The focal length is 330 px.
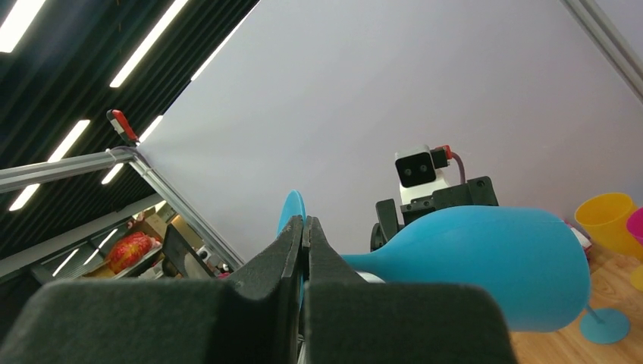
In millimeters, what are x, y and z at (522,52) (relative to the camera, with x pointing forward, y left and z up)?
(719, -455, 284)

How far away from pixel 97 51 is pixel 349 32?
212.9 cm

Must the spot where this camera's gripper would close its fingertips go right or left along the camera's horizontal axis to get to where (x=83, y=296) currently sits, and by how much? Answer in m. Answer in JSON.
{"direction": "left", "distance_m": 0.018}

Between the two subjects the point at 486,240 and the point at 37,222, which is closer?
the point at 486,240

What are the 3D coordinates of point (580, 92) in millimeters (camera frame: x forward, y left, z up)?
(722, -586, 195)

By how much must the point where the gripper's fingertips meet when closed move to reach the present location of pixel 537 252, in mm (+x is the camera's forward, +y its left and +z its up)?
(22, -122, -19)

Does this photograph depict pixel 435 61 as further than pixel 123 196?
No

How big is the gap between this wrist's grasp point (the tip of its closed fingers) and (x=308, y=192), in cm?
72.0

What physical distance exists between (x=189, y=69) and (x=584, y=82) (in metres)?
3.12

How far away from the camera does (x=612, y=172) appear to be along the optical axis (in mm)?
750

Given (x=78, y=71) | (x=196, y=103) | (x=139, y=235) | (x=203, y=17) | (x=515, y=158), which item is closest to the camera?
(x=515, y=158)

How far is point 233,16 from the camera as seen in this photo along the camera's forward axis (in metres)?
2.94

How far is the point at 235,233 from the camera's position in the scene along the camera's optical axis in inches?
36.52

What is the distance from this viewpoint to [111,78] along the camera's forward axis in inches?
96.04

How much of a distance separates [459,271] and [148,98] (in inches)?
132.71

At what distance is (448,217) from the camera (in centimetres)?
19.5

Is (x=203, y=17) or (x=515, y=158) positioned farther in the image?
(x=203, y=17)

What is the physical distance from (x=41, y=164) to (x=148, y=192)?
4.60 m

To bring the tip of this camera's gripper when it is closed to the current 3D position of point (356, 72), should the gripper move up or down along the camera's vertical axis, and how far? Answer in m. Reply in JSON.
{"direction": "up", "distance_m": 0.277}

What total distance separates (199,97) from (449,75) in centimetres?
62.2

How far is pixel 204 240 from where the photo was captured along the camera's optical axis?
91.7 centimetres

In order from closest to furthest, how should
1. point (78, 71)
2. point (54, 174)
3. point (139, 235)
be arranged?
point (54, 174) → point (78, 71) → point (139, 235)

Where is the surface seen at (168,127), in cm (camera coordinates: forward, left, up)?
(88.2, 40.8, 14.4)

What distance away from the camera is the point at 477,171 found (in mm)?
794

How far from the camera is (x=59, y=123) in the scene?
7.841ft

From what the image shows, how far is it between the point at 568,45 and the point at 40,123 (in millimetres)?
2938

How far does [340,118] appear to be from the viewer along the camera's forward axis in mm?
811
